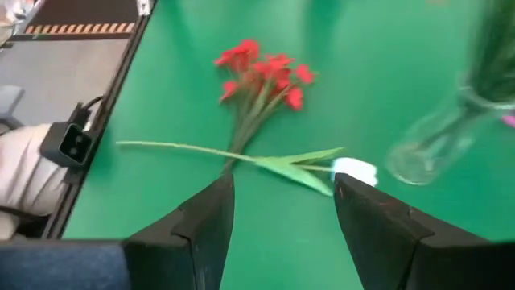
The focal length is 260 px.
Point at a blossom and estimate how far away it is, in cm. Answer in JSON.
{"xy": [304, 75], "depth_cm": 35.7}
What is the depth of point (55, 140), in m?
0.297
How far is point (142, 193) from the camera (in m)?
0.328
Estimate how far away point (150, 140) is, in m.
0.364
